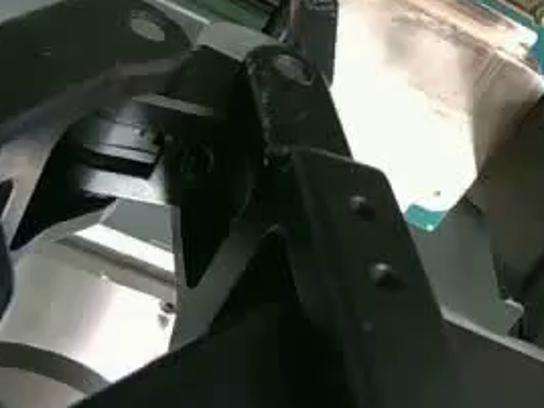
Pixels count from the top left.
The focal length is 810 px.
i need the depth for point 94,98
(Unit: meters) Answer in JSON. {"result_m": 0.093}
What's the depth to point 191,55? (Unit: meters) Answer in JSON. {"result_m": 0.111}
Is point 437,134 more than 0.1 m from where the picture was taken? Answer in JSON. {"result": true}
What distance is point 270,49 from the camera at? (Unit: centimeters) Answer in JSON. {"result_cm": 11.5}
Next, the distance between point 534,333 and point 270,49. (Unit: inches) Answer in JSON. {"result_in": 2.2}
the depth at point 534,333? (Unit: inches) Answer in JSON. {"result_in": 4.6}
